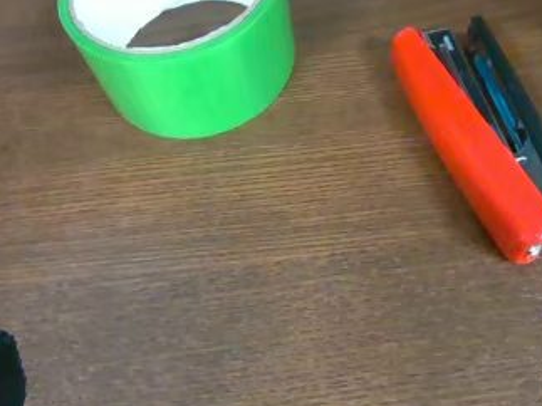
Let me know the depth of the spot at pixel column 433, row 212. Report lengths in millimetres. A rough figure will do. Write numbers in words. Two hundred four millimetres.
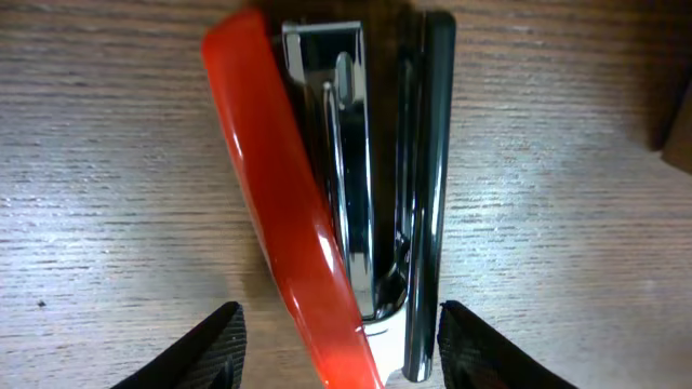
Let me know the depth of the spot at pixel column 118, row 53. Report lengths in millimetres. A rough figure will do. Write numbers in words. Sixty-eight millimetres.
